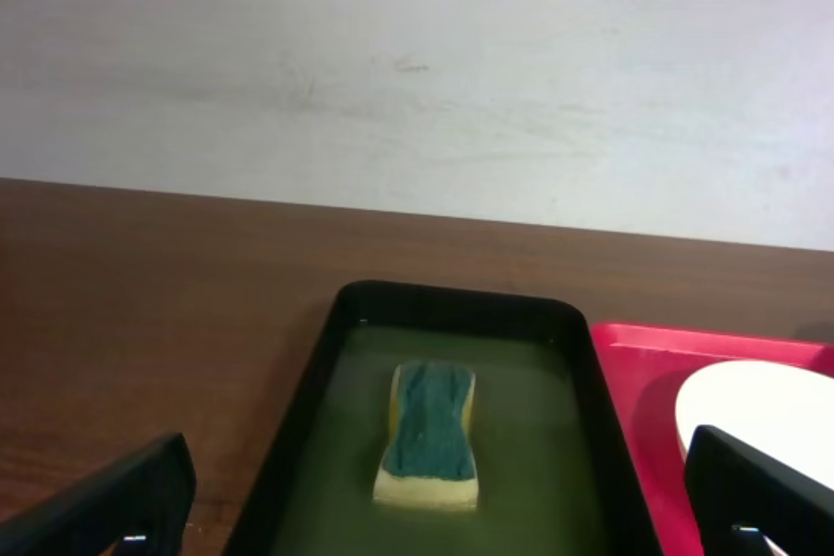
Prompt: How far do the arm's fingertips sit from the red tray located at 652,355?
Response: 353 mm

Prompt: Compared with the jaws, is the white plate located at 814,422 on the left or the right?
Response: right

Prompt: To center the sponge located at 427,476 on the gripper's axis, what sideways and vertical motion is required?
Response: left by 8 mm, down by 132 mm

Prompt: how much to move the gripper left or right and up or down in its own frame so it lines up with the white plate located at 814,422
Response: right by 262 mm, down by 172 mm

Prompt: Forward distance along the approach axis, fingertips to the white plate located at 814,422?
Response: 200 mm

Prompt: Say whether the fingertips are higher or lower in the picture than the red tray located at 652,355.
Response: lower

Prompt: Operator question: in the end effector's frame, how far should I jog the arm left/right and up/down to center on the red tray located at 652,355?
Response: right by 169 mm, down by 161 mm

